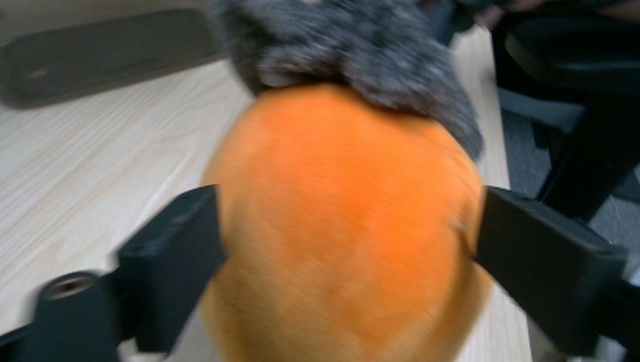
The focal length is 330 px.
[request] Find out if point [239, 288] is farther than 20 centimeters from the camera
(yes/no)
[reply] no
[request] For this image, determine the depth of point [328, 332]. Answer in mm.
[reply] 90 millimeters
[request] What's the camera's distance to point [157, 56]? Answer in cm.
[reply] 29.7 centimeters
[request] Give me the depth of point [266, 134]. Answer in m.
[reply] 0.111 meters
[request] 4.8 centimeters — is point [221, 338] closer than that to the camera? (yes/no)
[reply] no
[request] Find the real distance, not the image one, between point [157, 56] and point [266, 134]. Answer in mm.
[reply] 247 millimeters
